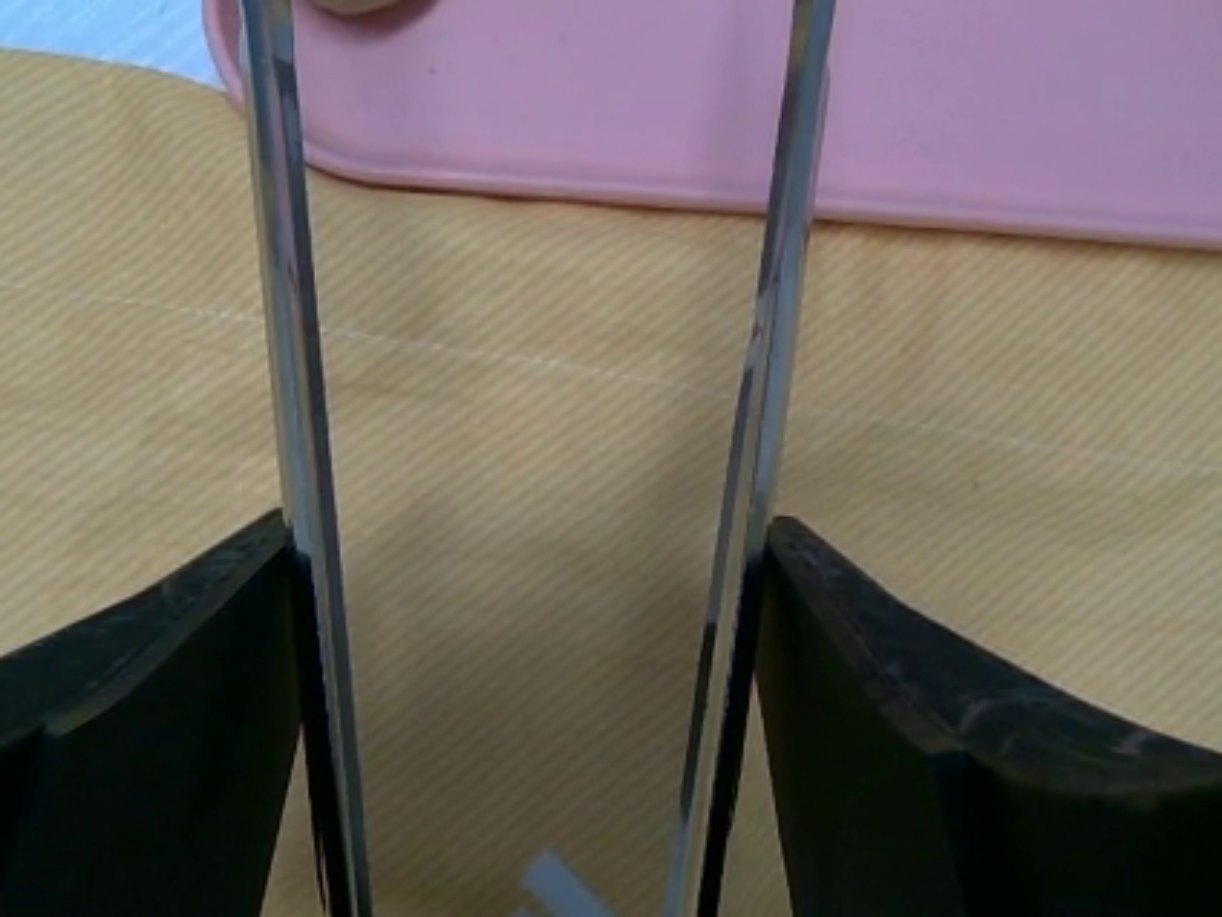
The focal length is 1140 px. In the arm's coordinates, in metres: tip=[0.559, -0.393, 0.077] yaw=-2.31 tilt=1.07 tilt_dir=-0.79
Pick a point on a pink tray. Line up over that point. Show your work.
Pink tray: at (1085, 53)
Where the gripper would land: (520, 558)
Error right in the image ≈ 0.108 m
Error up in the image ≈ 0.097 m
Image right, in the arm's axes = (cos(yaw), sin(yaw)) = (cos(-2.31), sin(-2.31)) = (-0.674, -0.739)
Image up, in the arm's axes = (-sin(yaw), cos(yaw)) = (0.739, -0.674)
Move = error right * image right + error up * image up = 0.108 * (-0.674, -0.739) + 0.097 * (0.739, -0.674) = (-0.001, -0.145) m
New position = tip + move = (0.559, -0.393) + (-0.001, -0.145) = (0.558, -0.538) m
Length of the move = sqrt((-0.001)^2 + (-0.145)^2) = 0.145 m
Lined up before moving (within 0.02 m)? 0.145 >= 0.02, so no
